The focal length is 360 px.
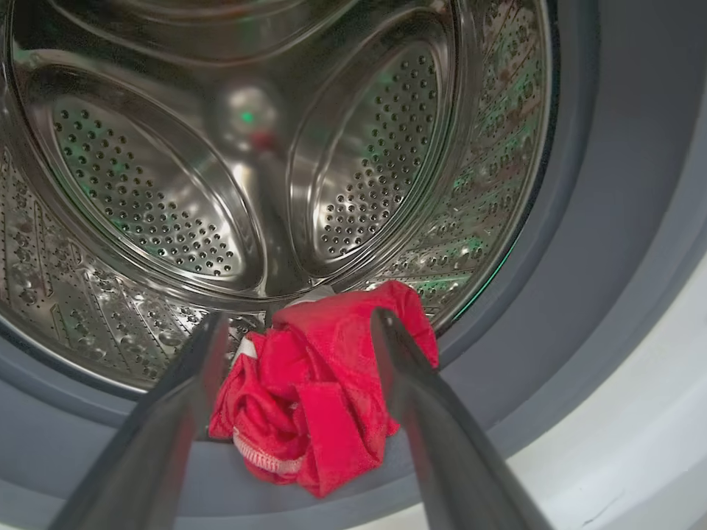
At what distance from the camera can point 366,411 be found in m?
0.16

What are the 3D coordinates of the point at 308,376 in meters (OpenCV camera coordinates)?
(-0.021, 0.054, 0.168)

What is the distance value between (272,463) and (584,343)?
0.436ft

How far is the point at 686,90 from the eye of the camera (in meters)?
0.10

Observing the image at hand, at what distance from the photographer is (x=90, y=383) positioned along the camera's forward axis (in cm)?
18.0

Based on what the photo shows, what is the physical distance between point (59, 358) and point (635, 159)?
27.7 cm

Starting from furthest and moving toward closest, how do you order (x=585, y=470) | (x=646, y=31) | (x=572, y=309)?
(x=585, y=470) > (x=572, y=309) > (x=646, y=31)

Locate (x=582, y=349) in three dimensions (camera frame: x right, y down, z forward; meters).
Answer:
(0.081, 0.030, 0.133)

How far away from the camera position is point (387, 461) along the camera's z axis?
0.16 metres

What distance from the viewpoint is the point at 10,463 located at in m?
0.12

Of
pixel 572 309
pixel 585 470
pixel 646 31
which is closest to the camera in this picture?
pixel 646 31

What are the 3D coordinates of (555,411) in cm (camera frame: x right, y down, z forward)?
(7.8, 5.7, 14.4)

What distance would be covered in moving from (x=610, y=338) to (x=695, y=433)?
3.47 inches

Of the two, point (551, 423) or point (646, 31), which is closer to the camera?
point (646, 31)

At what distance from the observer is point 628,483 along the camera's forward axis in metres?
0.18

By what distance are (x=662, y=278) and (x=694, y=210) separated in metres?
0.02

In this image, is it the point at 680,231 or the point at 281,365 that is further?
the point at 281,365

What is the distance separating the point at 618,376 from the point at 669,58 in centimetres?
11.5

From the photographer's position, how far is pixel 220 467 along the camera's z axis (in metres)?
0.16

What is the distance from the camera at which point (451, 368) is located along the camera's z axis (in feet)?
0.58

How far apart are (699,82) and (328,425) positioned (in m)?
0.16

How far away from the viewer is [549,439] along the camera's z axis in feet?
0.54
